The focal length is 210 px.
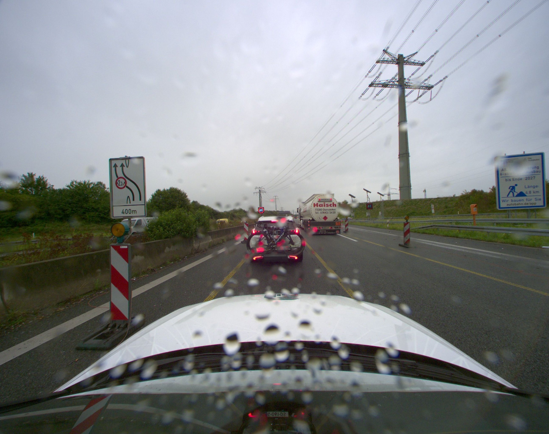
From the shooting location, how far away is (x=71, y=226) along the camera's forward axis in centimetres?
4360

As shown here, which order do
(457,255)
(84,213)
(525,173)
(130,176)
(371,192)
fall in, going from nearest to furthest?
(130,176)
(457,255)
(525,173)
(371,192)
(84,213)

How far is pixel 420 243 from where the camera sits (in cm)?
1064

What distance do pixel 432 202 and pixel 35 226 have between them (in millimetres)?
90360

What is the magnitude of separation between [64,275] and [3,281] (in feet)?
2.74

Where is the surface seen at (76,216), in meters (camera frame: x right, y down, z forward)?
(-45.24, 0.06, 46.14)

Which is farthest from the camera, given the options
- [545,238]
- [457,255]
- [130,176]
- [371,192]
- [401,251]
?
[371,192]

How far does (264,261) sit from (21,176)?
233ft

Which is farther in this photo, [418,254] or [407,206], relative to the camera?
[407,206]

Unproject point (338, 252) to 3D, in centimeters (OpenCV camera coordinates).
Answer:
(246, 149, 841)

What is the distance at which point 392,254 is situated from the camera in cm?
798

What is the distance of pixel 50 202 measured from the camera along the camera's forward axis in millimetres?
42850

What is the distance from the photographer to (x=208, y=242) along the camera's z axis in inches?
405

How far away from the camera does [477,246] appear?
367 inches

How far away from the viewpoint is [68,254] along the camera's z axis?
15.4 feet

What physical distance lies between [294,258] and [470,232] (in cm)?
1361

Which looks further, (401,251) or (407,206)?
(407,206)

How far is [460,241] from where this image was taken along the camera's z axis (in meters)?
11.0

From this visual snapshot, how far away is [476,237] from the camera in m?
12.3

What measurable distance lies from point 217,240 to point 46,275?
26.4ft

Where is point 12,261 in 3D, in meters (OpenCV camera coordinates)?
(-5.07, 0.87, 3.92)

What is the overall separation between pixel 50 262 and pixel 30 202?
5836cm

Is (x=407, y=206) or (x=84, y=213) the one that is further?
(x=407, y=206)
